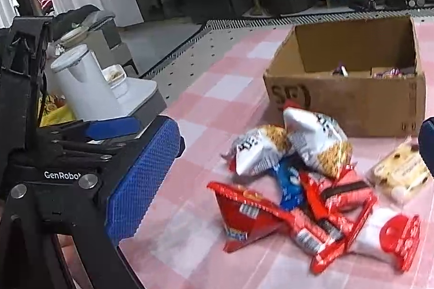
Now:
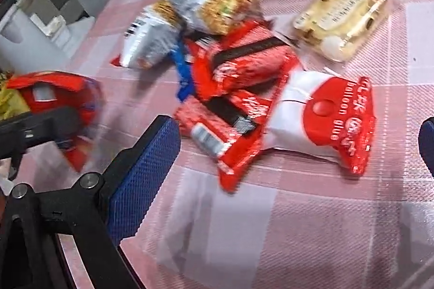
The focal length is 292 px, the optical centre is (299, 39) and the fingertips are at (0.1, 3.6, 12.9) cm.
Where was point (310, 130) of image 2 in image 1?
[383, 244]
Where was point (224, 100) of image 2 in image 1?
[326, 218]
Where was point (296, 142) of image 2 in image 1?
[370, 249]
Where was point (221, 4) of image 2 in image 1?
[336, 156]
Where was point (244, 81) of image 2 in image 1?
[341, 207]
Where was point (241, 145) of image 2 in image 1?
[332, 247]
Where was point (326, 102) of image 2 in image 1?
[394, 229]
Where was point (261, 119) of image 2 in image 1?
[349, 233]
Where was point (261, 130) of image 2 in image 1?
[347, 240]
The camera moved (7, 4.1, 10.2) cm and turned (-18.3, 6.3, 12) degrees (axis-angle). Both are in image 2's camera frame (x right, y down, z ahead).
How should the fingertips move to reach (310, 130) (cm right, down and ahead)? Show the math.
Match in image 1: (383, 244)
Lens distortion: too large to triangulate
Depth ~ 14.7 cm
Right of the camera = (x - centre x) * depth / focal length = (310 - 299) * 14.7 / 292 = 0.6 cm
Down from the camera = (y - centre y) * depth / focal length = (130 - 39) * 14.7 / 292 = 4.6 cm
From the fingertips = (right, down, depth) - fingertips = (0.6, 4.6, 14.7) - (0.1, 3.6, 12.9) = (0.5, 1.0, 1.8) cm
Between the fingers? maybe
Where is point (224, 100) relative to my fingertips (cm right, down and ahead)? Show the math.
Match in image 1: (326, 218)
Lens distortion: too large to triangulate
Depth ~ 18.2 cm
Right of the camera ~ -4.8 cm
Down from the camera ~ 4.0 cm
From the fingertips = (right, down, depth) - fingertips = (-4.8, 4.0, 18.2) - (0.1, 3.6, 12.9) = (-4.9, 0.4, 5.3) cm
Between the fingers? no
